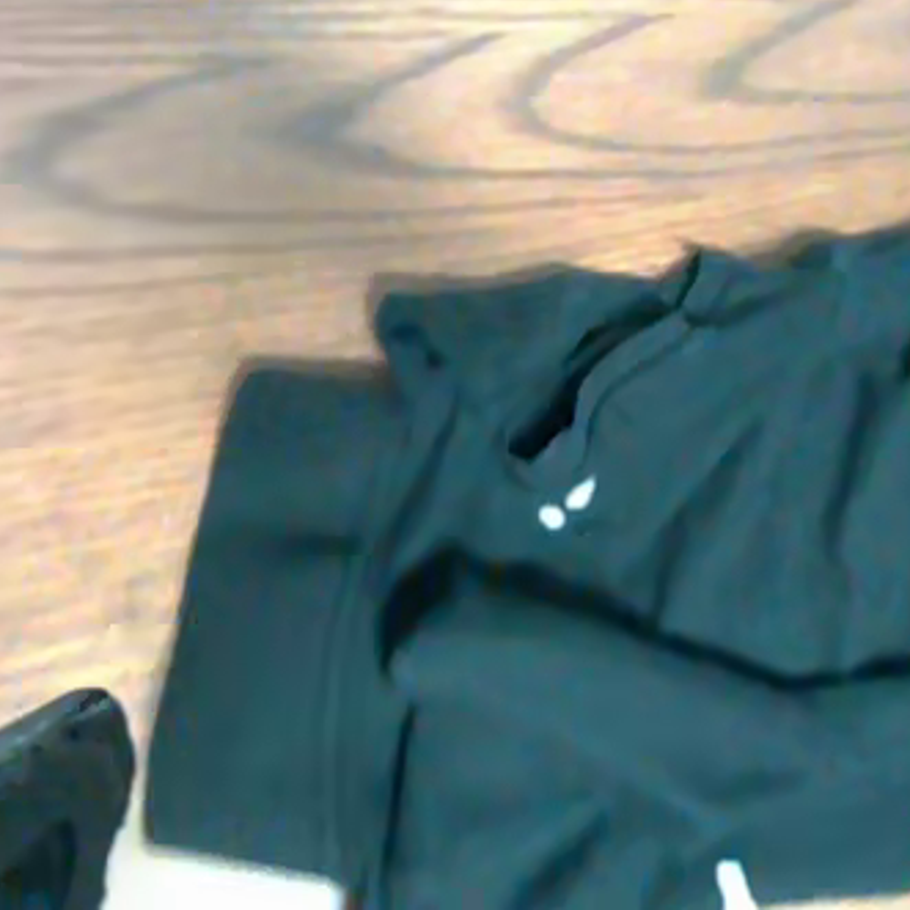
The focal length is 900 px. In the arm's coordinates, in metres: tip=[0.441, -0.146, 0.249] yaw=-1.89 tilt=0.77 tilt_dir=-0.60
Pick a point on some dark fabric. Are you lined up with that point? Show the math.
Dark fabric: at (749, 501)
Going straight down, the gripper lands at: (377, 685)
Gap right in the image ≈ 0.152 m
Gap up in the image ≈ 0.076 m
Image right, in the arm's axes = (cos(yaw), sin(yaw)) = (cos(-1.89), sin(-1.89)) = (-0.314, -0.949)
Image up, in the arm's axes = (-sin(yaw), cos(yaw)) = (0.949, -0.314)
Move = gap right * image right + gap up * image up = 0.152 * (-0.314, -0.949) + 0.076 * (0.949, -0.314) = (0.024, -0.168) m
New position = tip + move = (0.441, -0.146) + (0.024, -0.168) = (0.465, -0.314) m
Length of the move = sqrt(0.024^2 + (-0.168)^2) = 0.170 m
Lined up (within 0.02 m)? 0.170 >= 0.02, so no
